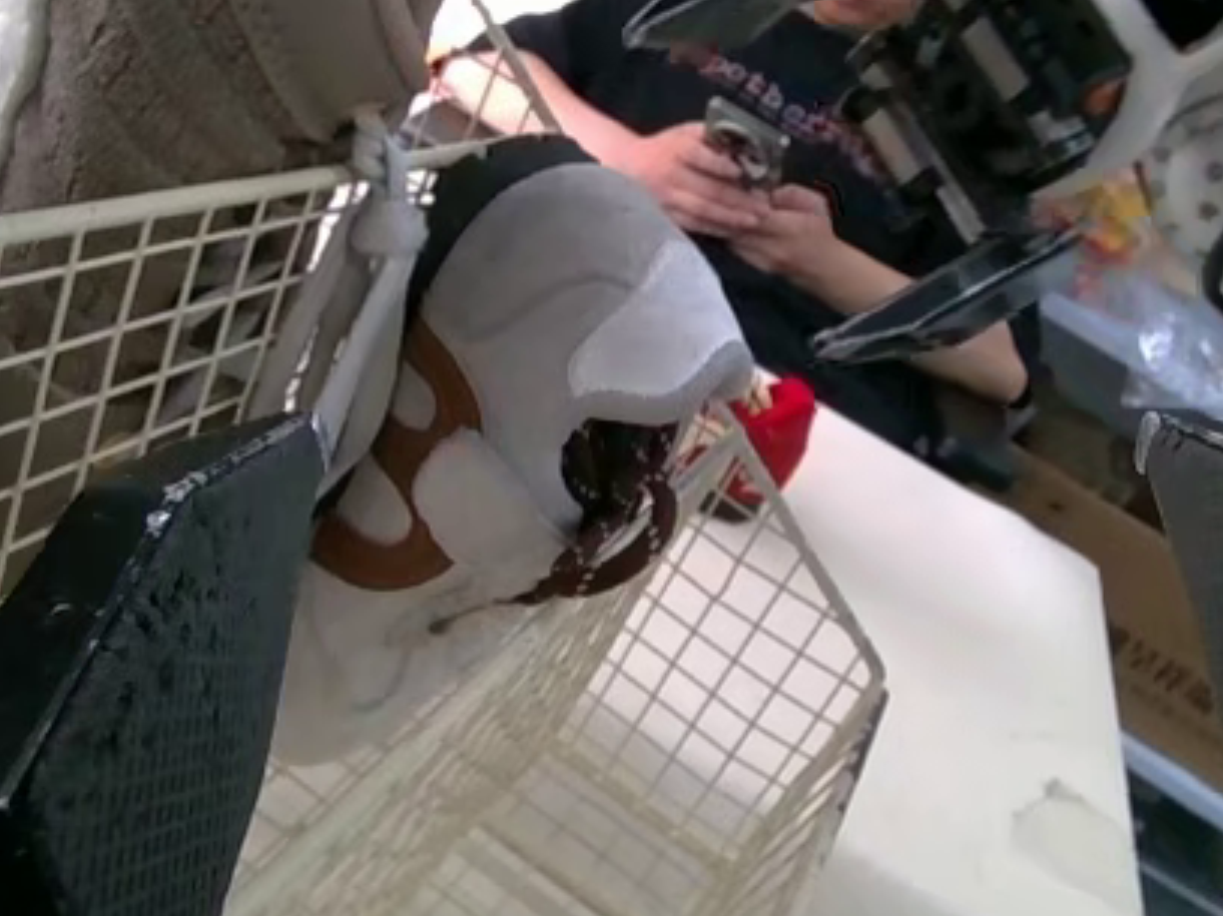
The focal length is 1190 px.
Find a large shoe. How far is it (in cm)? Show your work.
Position in the image: (572, 328)
Opposite edges: (380, 435), (669, 535)
Span in pixels = sqrt((669 - 380)^2 + (535 - 435)^2) = 306 px
True span ≈ 5.7 cm
Depth = focal length * true span / span in pixels = 1190 * 5.7 / 306 = 22.2 cm
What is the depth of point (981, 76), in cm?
27.1
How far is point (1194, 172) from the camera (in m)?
0.329
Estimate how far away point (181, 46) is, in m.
0.168
